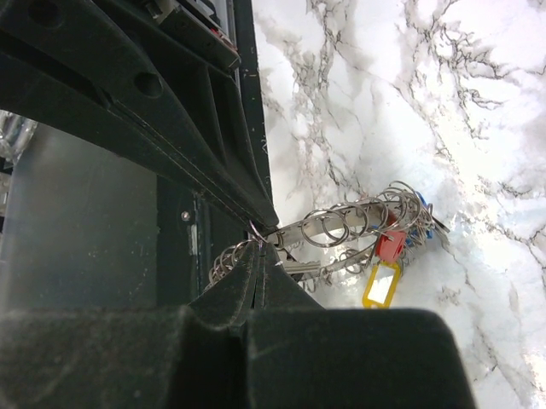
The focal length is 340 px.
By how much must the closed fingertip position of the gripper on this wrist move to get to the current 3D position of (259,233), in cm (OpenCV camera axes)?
(-0.1, -0.7, 0.7)

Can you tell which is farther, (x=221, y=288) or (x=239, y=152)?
(x=239, y=152)

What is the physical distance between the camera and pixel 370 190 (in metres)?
0.31

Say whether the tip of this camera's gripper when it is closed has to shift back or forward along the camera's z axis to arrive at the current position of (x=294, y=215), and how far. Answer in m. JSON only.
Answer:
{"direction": "forward", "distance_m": 0.187}

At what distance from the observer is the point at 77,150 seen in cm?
54.9

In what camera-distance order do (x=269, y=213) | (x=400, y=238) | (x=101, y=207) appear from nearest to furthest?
(x=269, y=213), (x=400, y=238), (x=101, y=207)

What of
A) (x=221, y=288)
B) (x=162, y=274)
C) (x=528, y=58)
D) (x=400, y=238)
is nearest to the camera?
(x=221, y=288)

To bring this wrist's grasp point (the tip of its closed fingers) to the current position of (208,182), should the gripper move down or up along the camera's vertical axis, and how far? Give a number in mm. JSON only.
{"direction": "up", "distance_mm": 29}

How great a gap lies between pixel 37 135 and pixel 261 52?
482mm

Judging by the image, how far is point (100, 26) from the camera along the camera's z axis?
0.10m

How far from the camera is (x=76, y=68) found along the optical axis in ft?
0.34

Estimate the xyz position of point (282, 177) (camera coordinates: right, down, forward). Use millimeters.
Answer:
(8, -30, 354)

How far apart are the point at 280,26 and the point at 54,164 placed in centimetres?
44.7

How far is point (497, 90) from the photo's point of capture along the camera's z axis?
276mm

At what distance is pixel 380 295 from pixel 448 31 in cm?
25.0

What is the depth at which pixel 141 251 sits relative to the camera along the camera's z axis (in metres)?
0.42

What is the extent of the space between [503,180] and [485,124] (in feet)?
0.16

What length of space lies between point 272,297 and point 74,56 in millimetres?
93

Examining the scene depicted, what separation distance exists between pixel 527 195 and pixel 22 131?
758 millimetres

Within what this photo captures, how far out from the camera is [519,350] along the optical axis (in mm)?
228

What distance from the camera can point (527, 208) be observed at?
9.70 inches

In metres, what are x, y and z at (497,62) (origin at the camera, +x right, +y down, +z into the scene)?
(0.189, -0.122, 0.282)

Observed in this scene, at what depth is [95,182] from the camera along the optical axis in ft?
1.65

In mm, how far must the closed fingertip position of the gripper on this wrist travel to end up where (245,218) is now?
16

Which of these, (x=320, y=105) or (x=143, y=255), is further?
(x=143, y=255)

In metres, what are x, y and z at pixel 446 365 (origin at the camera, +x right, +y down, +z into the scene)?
(0.016, 0.015, 0.030)
